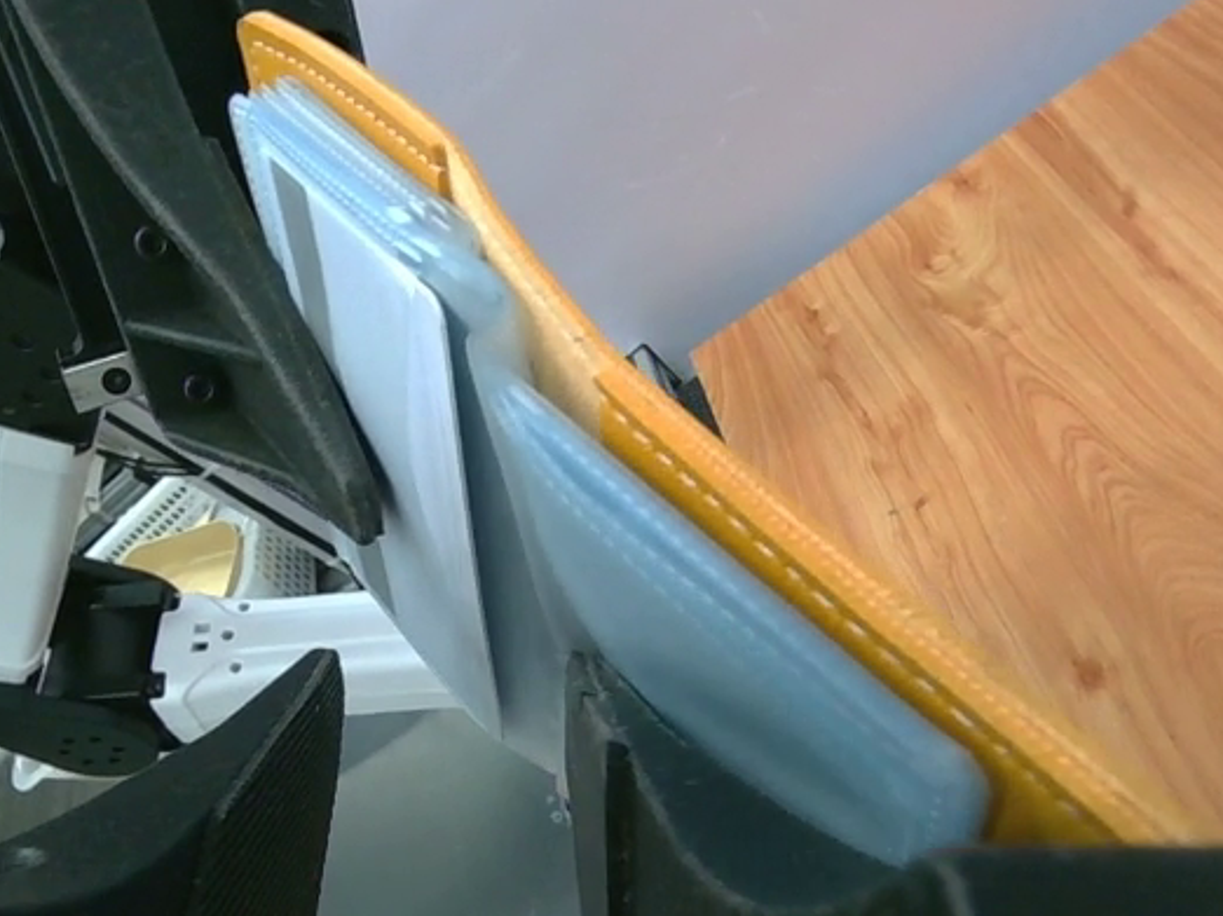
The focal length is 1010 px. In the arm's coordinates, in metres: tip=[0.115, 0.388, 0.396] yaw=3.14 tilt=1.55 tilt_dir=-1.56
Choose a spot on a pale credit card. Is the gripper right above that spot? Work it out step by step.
Pale credit card: pixel (413, 453)
Where the gripper would land: (485, 693)
Offset right in the image ≈ 0.014 m (as if seen from straight overhead; perspective puts the point's pixel left of the landing spot)
Offset up in the image ≈ 0.017 m
Image right, in the arm's axes = (cos(yaw), sin(yaw)) = (cos(3.14), sin(3.14)) = (-1.000, 0.002)
Image up, in the arm's axes = (-sin(yaw), cos(yaw)) = (-0.002, -1.000)
Move = offset right × image right + offset up × image up = 0.014 × (-1.000, 0.002) + 0.017 × (-0.002, -1.000) = (-0.014, -0.017) m
Target = tip + move = (0.115, 0.388) + (-0.014, -0.017) = (0.101, 0.371) m
Length of the move = √((-0.014)² + (-0.017)²) = 0.022 m
Lined up (within 0.02 m)? 0.022 ≥ 0.02, so no
